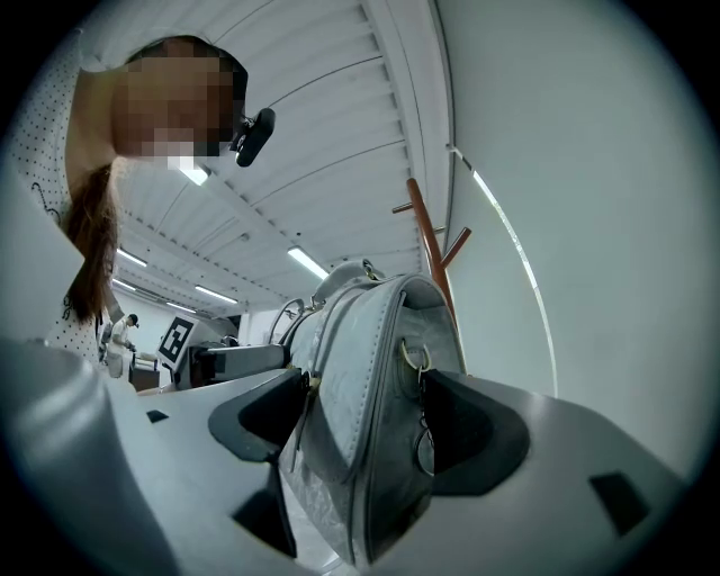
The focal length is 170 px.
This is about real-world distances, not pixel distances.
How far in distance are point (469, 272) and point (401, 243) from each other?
1372 millimetres

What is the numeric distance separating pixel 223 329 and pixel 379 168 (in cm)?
706.4

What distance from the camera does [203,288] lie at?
3085mm

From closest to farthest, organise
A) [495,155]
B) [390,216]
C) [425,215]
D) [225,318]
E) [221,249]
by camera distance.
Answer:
[425,215] → [495,155] → [390,216] → [221,249] → [225,318]

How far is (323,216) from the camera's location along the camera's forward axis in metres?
2.001

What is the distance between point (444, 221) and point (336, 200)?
1222 mm

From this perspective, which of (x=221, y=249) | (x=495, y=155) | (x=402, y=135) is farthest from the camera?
(x=221, y=249)

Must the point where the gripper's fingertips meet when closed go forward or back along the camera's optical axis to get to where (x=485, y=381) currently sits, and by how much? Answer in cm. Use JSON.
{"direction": "back", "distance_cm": 5.0}

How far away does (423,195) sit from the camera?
5.026 feet

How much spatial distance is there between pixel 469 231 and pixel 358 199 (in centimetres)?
177.5

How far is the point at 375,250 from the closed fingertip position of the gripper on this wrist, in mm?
2705

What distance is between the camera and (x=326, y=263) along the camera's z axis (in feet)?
9.982

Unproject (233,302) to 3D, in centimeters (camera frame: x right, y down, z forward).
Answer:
(-344.1, 38.4, 394.4)

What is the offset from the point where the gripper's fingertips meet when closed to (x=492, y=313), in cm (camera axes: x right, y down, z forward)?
(90.4, 12.2, 88.6)

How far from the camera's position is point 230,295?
165.42 inches

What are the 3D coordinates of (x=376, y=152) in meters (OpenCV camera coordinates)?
(0.136, -1.228, 1.299)

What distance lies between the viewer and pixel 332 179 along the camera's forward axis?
60.56 inches

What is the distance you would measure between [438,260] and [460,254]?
1.466m

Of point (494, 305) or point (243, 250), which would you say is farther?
point (243, 250)

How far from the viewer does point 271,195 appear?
5.334 feet

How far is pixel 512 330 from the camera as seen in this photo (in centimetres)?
73.3

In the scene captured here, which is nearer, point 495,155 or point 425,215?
point 425,215

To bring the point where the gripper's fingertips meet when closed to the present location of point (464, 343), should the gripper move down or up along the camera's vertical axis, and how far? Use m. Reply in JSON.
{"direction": "down", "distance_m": 0.620}

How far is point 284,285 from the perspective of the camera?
3.783m

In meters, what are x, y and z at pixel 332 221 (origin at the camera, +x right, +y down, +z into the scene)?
(-0.372, -0.861, 2.089)

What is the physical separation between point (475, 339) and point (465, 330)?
34.9 cm

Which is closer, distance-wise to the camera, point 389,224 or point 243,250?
point 389,224
